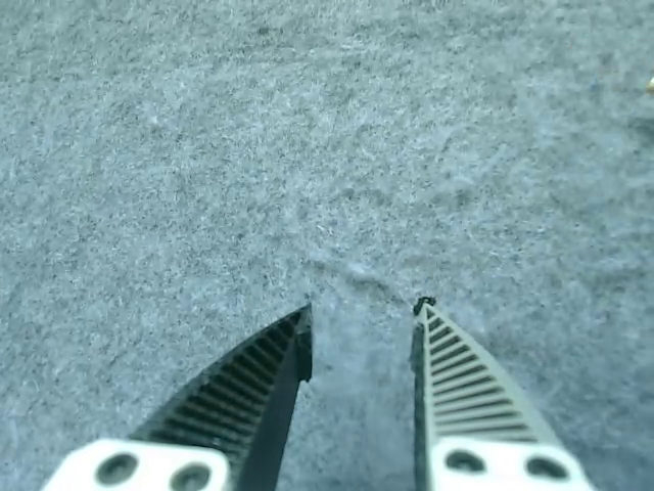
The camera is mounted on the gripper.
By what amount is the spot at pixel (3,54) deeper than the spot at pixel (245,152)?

0.074 m

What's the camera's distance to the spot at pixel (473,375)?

0.098 m

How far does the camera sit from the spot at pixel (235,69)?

0.198 m

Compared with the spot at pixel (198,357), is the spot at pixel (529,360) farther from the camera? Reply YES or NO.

NO

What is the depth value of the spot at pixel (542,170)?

0.145 m

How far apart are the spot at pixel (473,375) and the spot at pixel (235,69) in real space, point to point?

0.160 m

